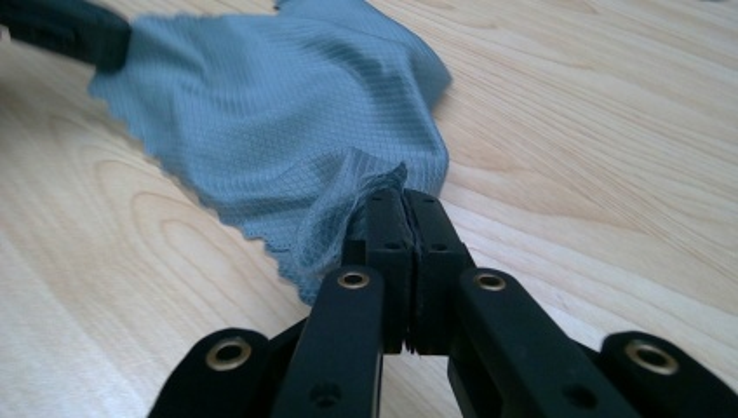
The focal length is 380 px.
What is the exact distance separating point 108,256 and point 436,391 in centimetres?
13.9

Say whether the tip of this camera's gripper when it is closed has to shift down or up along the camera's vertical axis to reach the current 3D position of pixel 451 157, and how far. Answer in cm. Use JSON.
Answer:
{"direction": "up", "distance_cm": 3.2}

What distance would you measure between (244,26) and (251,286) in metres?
0.143

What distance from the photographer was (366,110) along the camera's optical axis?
179 millimetres

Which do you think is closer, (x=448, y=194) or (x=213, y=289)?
(x=213, y=289)

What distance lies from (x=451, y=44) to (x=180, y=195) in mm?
179

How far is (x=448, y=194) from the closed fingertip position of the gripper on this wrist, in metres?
0.069

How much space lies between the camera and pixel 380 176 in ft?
0.477

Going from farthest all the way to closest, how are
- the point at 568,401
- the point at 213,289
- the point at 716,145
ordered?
the point at 716,145, the point at 213,289, the point at 568,401

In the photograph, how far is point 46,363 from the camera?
132 mm

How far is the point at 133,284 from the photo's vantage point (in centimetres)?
14.8

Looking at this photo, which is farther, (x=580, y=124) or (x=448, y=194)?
(x=580, y=124)

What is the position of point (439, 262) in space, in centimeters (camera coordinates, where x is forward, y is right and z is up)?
(7.9, 1.5, -1.1)

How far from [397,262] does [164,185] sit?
138mm

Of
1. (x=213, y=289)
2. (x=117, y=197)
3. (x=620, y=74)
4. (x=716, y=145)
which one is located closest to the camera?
(x=213, y=289)

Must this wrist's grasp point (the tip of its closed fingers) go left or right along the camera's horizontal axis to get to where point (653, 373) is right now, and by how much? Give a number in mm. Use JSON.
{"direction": "right", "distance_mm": 31}

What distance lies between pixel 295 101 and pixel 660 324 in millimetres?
179

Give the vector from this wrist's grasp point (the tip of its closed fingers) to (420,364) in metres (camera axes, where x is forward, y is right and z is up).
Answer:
(0.022, 0.010, -0.049)

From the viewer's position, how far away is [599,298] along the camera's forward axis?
0.149m

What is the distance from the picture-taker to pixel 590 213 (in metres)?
0.171

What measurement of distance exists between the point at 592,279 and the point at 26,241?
235mm

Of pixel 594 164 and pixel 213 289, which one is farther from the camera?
pixel 594 164

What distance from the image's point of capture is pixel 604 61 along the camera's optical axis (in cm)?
23.0

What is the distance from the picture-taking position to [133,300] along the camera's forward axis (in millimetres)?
145

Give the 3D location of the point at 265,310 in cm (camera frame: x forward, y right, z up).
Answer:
(14.4, -3.9, -3.9)

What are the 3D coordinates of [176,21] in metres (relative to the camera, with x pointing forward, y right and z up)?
(0.200, -0.102, 0.100)

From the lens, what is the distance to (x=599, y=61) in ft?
0.753
